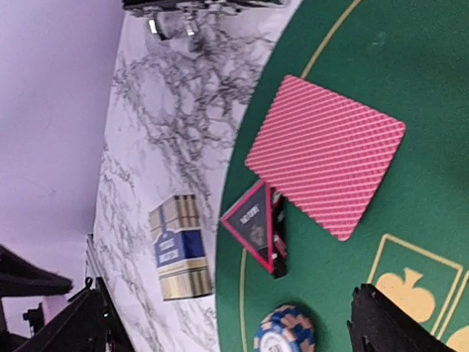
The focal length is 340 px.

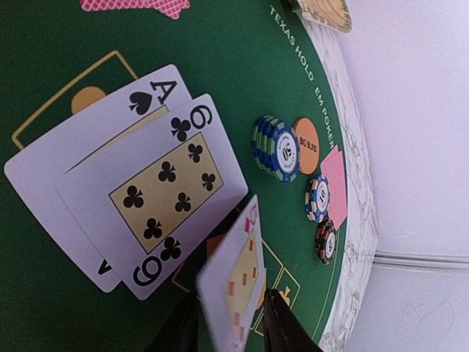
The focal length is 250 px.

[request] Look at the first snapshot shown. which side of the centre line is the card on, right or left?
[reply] right
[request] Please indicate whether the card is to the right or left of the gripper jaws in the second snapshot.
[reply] left
